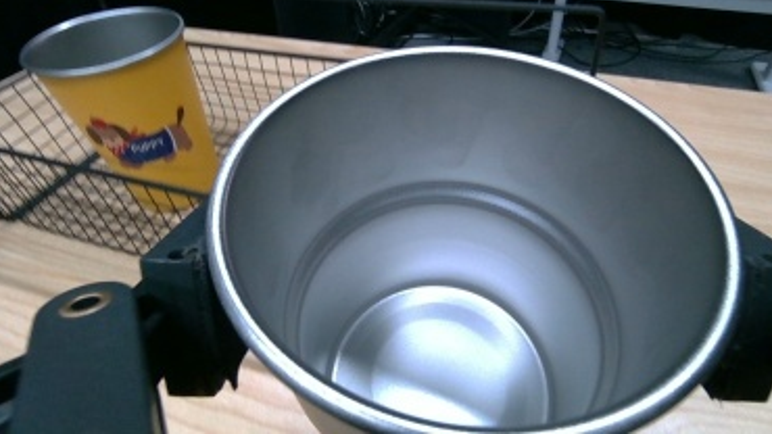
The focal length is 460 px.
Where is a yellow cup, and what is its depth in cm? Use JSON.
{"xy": [122, 99], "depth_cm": 24.3}
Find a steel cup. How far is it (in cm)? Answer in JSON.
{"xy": [472, 247], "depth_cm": 11.5}
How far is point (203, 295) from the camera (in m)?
0.066
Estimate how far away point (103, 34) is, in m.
0.288
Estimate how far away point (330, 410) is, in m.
0.048
